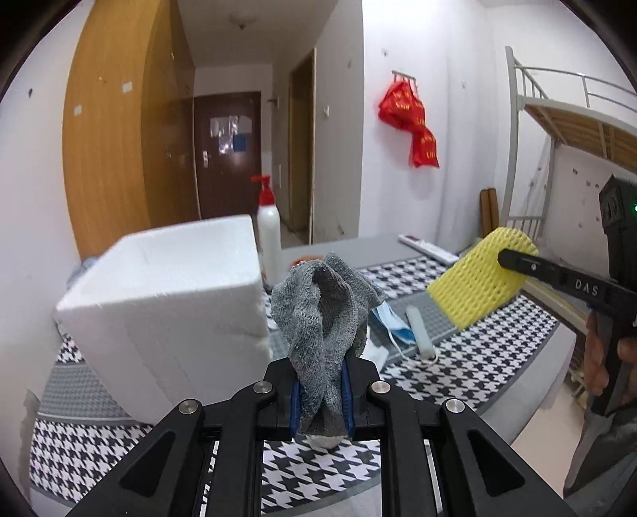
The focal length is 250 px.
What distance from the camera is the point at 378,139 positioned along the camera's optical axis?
4.294ft

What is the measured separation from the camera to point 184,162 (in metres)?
2.334

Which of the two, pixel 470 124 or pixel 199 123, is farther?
pixel 199 123

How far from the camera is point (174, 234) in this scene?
0.257 m

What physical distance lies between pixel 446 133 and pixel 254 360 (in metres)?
1.988

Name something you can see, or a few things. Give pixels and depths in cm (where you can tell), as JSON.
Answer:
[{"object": "grey knitted cloth", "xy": [325, 310]}, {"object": "white foam box", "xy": [171, 301], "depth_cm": 13.4}, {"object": "yellow sleeve", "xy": [475, 279], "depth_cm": 20.2}, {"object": "houndstooth tablecloth", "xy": [469, 358], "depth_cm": 28.5}, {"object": "white tube", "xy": [418, 332], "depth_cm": 32.4}, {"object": "blue face mask", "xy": [393, 323], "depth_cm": 32.1}]

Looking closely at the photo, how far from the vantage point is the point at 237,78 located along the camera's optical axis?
2.674m

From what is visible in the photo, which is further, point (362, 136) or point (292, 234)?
point (292, 234)

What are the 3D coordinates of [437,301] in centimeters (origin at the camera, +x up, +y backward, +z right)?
(-2.4, -21.8, 11.3)

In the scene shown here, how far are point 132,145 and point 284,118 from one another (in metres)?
2.159

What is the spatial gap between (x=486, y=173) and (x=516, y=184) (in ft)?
1.076

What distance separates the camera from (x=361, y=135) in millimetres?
1281

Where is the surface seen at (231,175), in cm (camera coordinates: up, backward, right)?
(156.4, -340.2, -138.3)

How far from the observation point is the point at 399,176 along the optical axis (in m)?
1.482

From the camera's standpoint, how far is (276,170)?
3.330 metres

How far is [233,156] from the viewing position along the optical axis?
10.733 feet

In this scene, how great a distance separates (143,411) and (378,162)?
157.1 cm

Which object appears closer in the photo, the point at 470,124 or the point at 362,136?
the point at 362,136
